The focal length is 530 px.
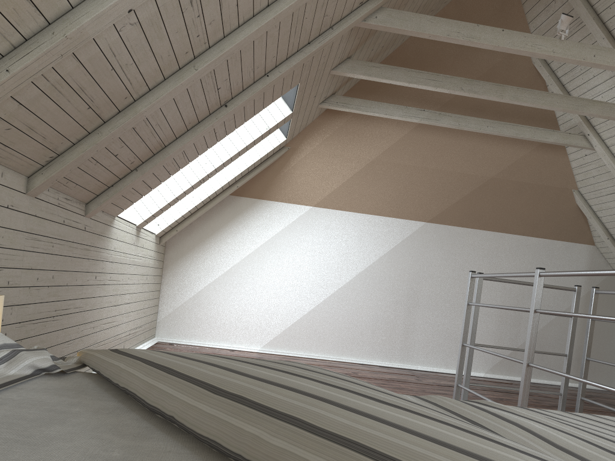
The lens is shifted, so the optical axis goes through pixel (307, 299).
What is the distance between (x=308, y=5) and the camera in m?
2.01

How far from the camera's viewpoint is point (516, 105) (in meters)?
4.00

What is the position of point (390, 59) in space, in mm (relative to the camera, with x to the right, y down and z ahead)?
(593, -1724, 3792)

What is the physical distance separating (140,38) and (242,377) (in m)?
1.25

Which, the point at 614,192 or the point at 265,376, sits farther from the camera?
the point at 614,192

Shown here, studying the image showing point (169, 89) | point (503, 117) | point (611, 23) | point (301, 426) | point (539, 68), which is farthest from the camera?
point (503, 117)

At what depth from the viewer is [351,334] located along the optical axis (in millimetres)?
4595

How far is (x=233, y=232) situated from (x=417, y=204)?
62.2 inches

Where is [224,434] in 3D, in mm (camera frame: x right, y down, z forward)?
(-70, 114, 446)

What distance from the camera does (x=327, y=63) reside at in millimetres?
2901

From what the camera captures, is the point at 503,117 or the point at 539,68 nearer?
the point at 539,68

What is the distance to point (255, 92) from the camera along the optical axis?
2381 millimetres

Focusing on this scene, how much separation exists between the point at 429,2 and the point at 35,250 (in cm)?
271

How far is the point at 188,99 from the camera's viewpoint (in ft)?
6.73

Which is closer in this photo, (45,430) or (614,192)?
(45,430)

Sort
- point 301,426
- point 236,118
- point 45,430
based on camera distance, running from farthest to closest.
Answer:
1. point 236,118
2. point 45,430
3. point 301,426

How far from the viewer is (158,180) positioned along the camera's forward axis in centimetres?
274

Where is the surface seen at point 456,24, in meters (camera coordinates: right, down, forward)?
(0.71, -1.32, 2.53)

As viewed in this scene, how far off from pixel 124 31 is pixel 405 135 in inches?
122

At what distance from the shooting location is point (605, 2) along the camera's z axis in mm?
3054

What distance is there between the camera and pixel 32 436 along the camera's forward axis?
465 millimetres

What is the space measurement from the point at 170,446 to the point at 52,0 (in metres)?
1.05

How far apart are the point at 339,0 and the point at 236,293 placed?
2.69 m
